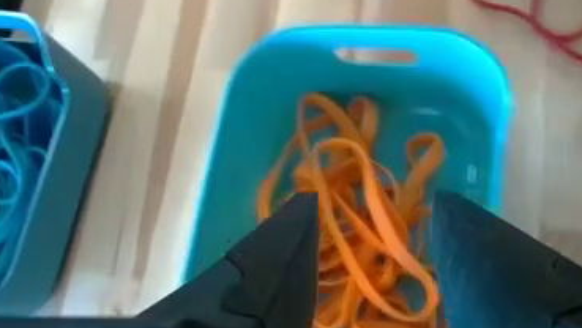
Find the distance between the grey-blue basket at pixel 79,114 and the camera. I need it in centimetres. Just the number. 26.2
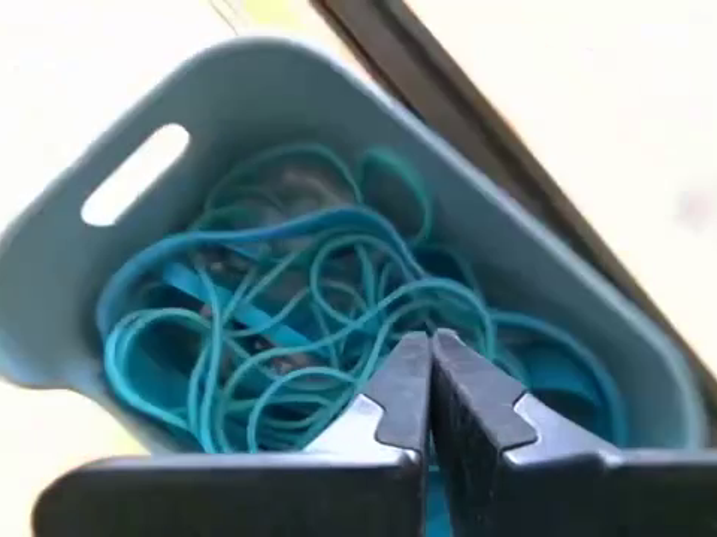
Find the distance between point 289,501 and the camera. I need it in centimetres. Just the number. 3.5
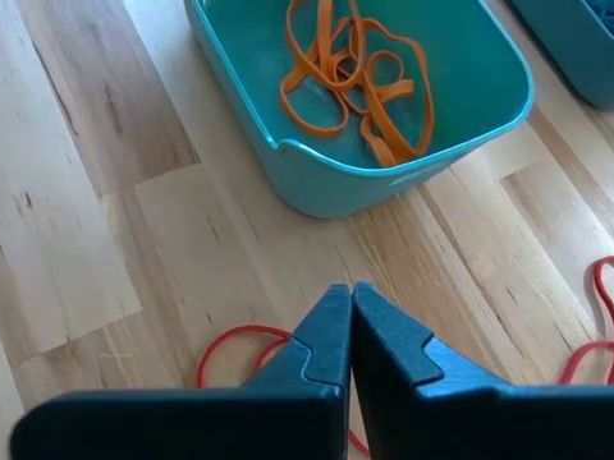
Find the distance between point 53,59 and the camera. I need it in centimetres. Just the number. 18.2
